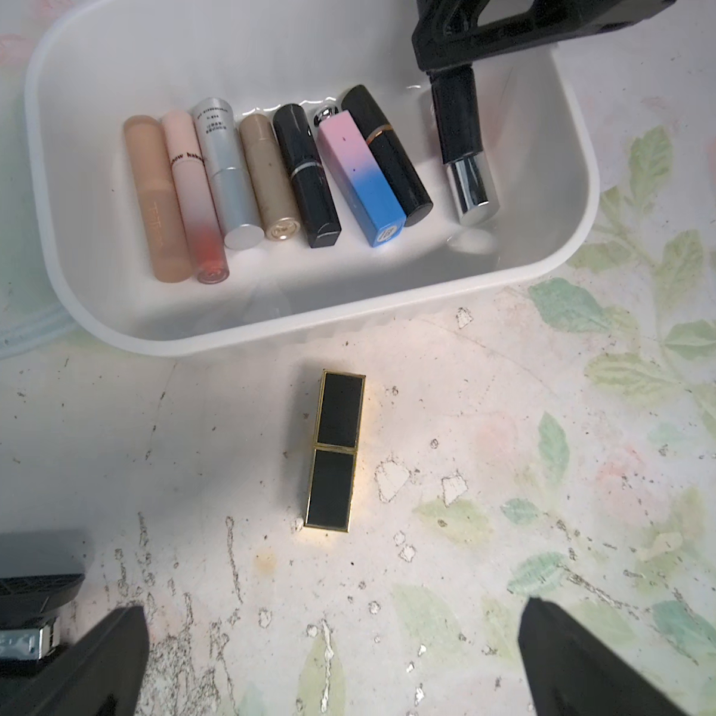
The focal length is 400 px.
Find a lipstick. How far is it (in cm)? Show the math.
Location: (295, 138)
Edges: (285, 105), (328, 246)
Apparent size = sqrt((328 - 285)^2 + (246 - 105)^2) = 147 px
Physical size ≈ 8.0 cm
Depth = focal length * physical size / apparent size = 400 * 8.0 / 147 = 21.8 cm
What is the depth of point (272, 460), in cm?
22.0
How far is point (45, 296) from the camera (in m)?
0.23
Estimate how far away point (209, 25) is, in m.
0.20
